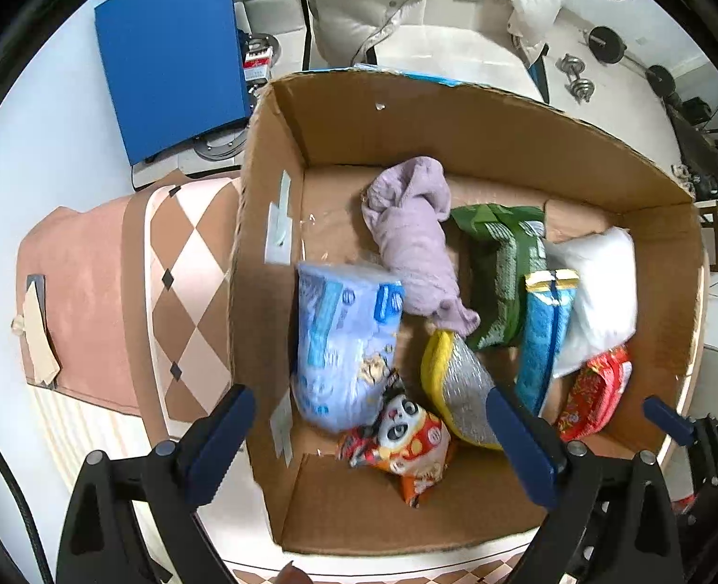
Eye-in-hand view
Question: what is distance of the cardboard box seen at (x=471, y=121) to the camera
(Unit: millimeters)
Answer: 125

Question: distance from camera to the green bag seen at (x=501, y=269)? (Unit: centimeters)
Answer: 17.2

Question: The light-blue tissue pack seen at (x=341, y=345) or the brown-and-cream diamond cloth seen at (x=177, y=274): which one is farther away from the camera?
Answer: brown-and-cream diamond cloth

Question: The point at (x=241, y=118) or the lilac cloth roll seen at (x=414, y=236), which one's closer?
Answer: lilac cloth roll seen at (x=414, y=236)

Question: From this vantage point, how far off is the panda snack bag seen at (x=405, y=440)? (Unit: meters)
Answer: 0.166

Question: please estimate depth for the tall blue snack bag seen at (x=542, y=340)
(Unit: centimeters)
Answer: 16.4

